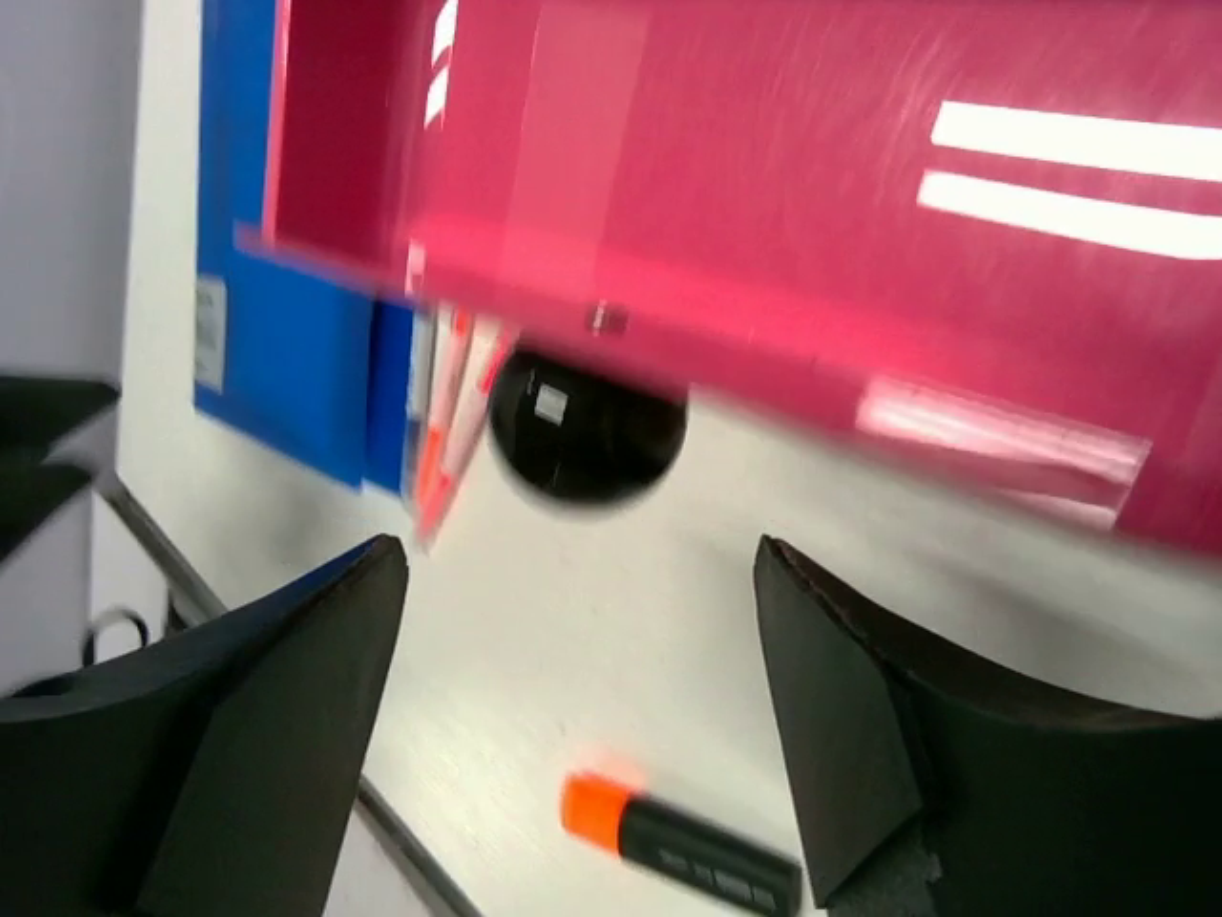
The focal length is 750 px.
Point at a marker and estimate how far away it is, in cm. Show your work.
Position in the image: (613, 816)
Edges: (669, 876), (694, 818)
Size in the image = √((694 - 669)² + (876 - 818)²) = 63 px
Actual size ≈ 2.4 cm
Depth = focal length · actual size / size in the image = 750 · 2.4 / 63 = 28.6 cm
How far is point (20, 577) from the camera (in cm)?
72.5
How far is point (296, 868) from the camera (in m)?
0.099
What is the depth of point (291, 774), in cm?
9.7
